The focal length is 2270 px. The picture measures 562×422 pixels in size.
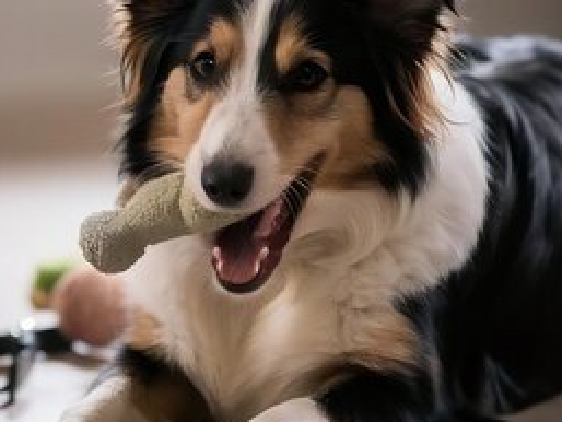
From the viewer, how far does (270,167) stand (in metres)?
2.61

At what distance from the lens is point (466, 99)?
9.71 feet

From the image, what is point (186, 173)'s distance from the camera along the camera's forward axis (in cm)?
265

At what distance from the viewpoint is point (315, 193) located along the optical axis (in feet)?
8.98

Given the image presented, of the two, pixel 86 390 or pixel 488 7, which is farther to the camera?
pixel 488 7

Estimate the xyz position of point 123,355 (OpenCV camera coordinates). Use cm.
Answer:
(-20, 18, 291)

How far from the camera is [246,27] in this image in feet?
8.76

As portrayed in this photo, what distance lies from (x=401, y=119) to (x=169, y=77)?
286 mm

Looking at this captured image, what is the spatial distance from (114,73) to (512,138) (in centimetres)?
54

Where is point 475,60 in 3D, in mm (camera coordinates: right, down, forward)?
(282, -219, 3300)

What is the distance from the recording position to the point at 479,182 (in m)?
2.90

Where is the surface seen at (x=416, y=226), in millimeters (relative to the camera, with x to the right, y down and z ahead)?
(169, 19, 2828)

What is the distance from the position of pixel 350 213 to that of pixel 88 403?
1.29 feet

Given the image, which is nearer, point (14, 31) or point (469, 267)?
point (469, 267)

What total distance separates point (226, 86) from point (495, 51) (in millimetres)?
820

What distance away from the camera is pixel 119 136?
285 cm

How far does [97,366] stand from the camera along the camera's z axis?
3.30m

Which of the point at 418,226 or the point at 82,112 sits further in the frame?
the point at 82,112

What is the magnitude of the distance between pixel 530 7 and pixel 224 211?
12.1ft

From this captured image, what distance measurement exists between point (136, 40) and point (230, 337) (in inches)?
15.4

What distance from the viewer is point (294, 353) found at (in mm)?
2807
